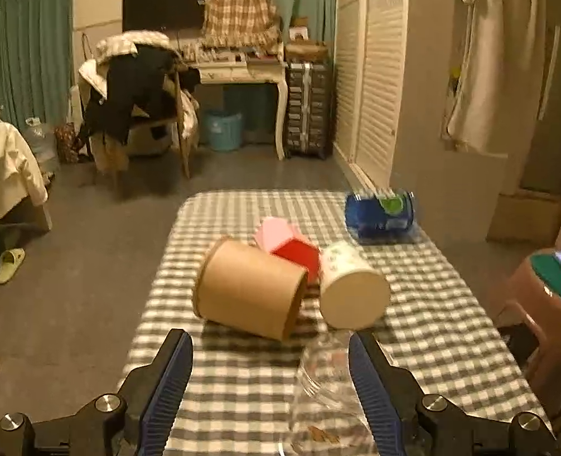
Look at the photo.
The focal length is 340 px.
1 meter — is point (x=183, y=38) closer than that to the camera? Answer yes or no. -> no
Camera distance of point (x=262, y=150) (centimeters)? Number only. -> 264.4
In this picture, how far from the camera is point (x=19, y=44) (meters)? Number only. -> 2.251
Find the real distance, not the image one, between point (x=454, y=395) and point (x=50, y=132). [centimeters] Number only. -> 296.3
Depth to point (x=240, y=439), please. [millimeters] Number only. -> 222
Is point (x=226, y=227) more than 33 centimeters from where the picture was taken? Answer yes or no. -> yes
